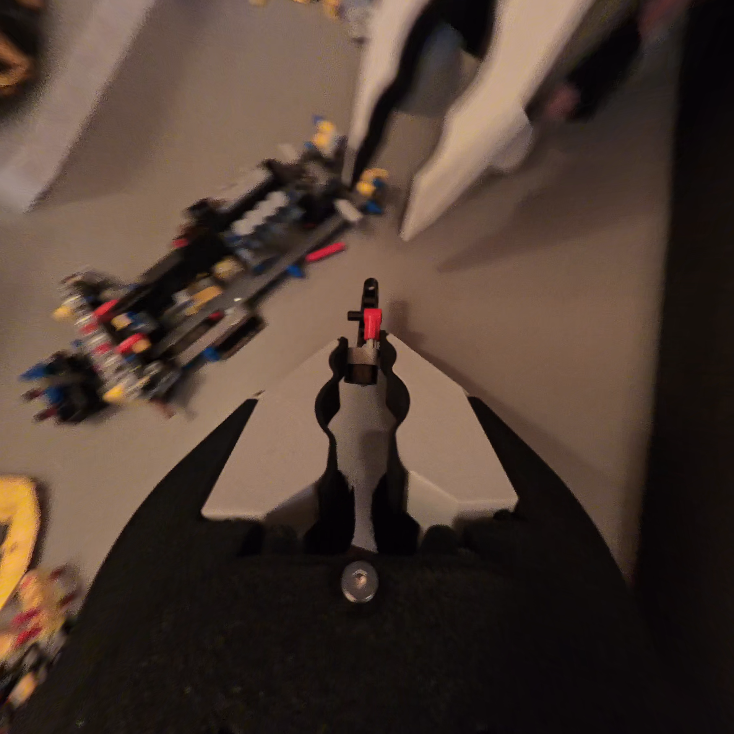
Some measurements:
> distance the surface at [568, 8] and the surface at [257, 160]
~20.0 cm
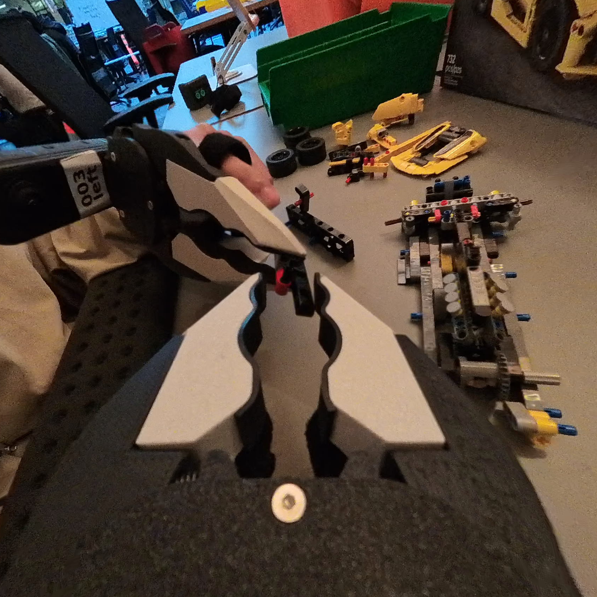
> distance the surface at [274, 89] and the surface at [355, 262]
~35.0 cm
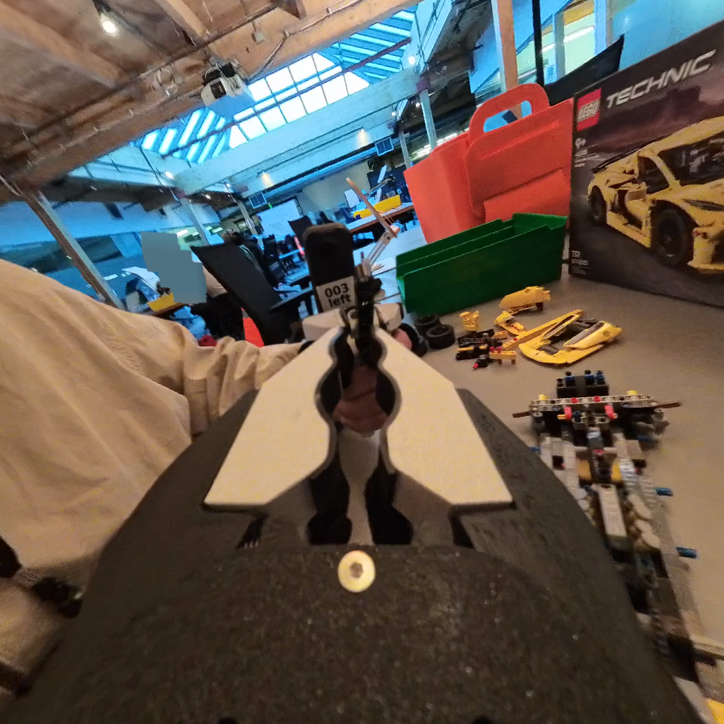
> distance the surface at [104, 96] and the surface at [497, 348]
~590.1 cm
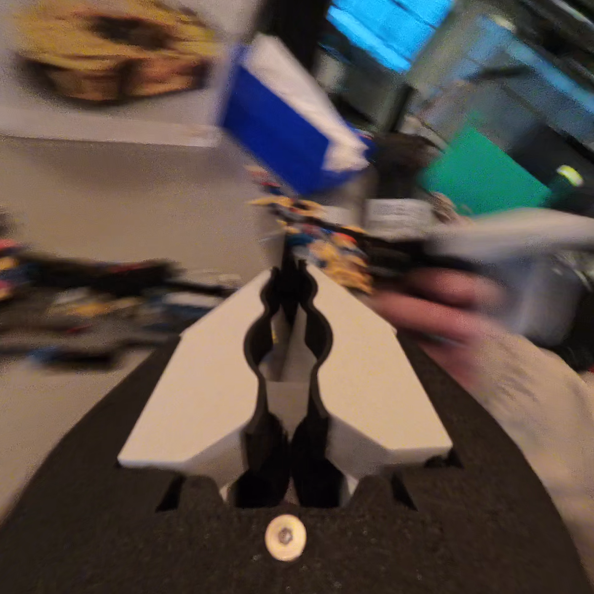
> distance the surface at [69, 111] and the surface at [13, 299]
~22.9 cm
